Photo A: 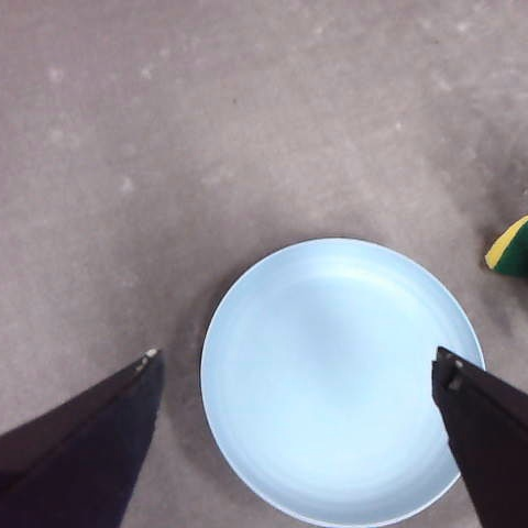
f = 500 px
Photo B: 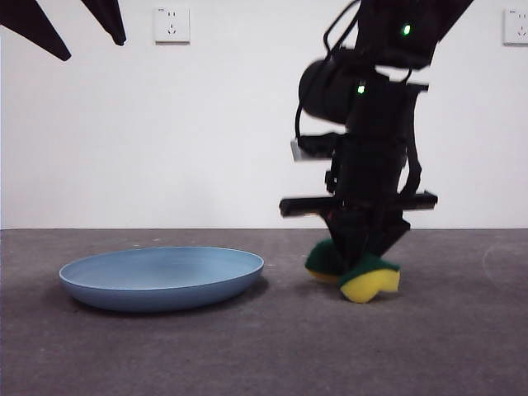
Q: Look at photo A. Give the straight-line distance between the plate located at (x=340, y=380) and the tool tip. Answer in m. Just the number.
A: 0.250
